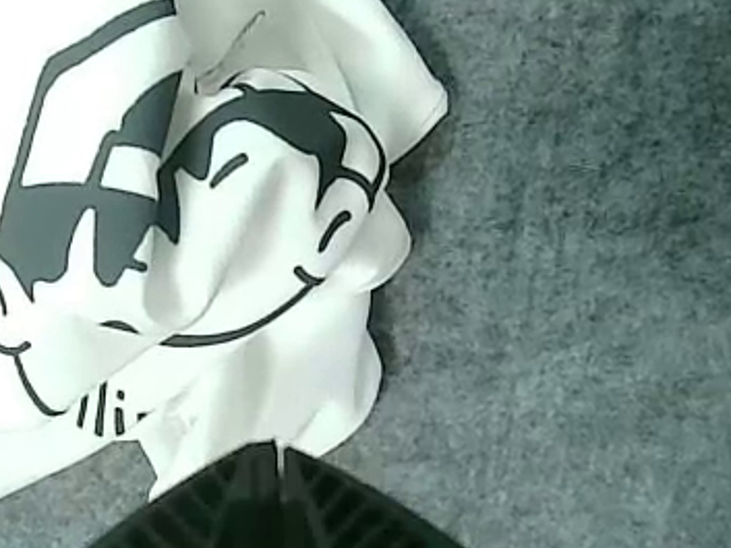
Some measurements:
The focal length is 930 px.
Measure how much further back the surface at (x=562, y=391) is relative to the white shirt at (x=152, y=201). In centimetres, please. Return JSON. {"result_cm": 7.5}
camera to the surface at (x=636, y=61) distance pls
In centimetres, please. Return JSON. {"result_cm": 24.6}
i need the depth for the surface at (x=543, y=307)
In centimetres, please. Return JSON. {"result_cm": 25.3}
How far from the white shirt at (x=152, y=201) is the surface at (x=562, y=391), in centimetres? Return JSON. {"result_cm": 12.9}
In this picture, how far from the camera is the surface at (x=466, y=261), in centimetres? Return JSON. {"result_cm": 25.5}
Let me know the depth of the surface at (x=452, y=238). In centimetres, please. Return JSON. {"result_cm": 25.5}
